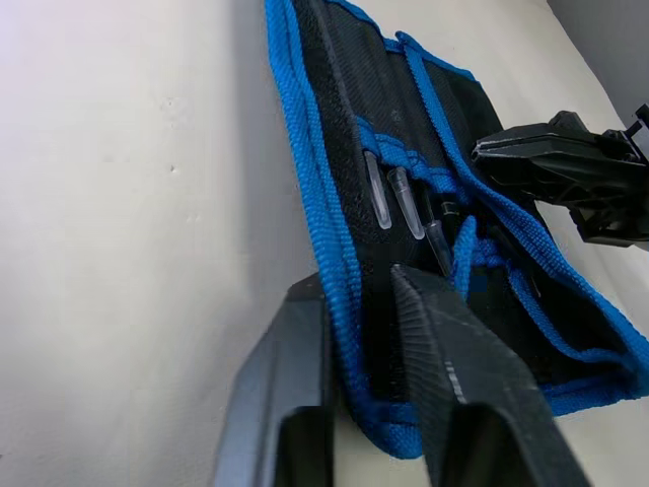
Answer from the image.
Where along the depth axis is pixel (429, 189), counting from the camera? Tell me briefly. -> Depth: 14.6 cm.
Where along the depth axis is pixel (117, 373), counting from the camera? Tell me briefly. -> Depth: 7.9 cm.
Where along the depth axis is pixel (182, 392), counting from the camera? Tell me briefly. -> Depth: 8.4 cm.
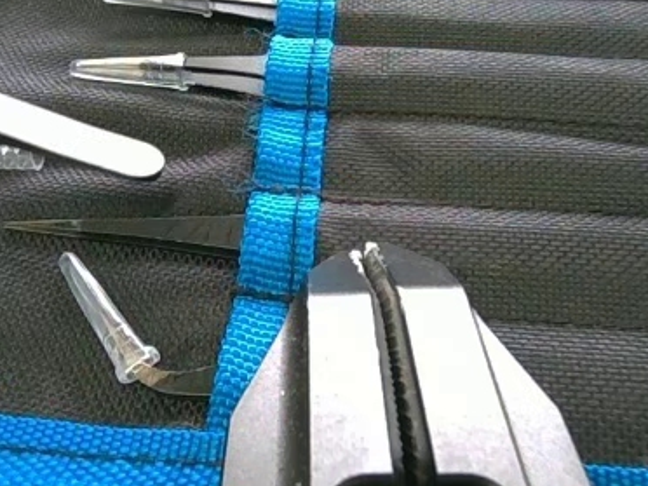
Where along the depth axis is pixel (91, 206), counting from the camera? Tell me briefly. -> Depth: 11.4 cm.
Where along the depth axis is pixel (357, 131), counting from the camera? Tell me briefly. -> Depth: 12.5 cm.
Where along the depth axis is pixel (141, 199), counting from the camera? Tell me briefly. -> Depth: 11.5 cm.
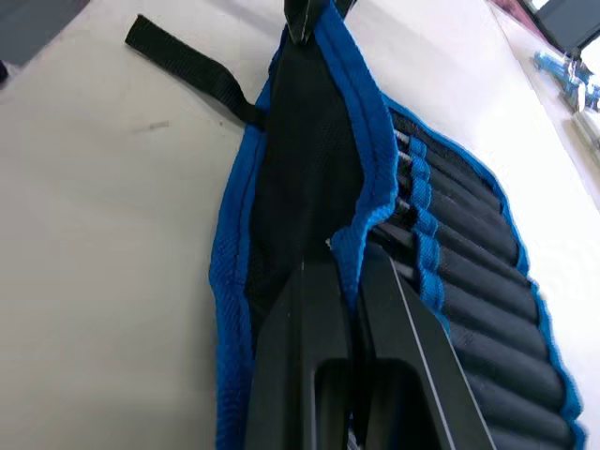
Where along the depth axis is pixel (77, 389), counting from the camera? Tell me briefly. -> Depth: 8.1 cm.
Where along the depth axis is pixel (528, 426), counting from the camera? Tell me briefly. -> Depth: 13.0 cm.
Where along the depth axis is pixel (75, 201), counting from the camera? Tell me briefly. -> Depth: 10.2 cm.
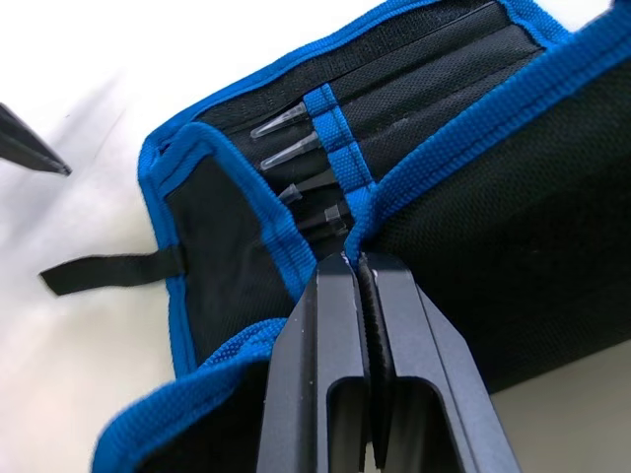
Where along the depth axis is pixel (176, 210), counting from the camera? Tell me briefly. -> Depth: 16.5 cm.
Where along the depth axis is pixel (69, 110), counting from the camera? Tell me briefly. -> Depth: 24.7 cm.
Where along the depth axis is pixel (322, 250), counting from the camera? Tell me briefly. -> Depth: 13.0 cm.
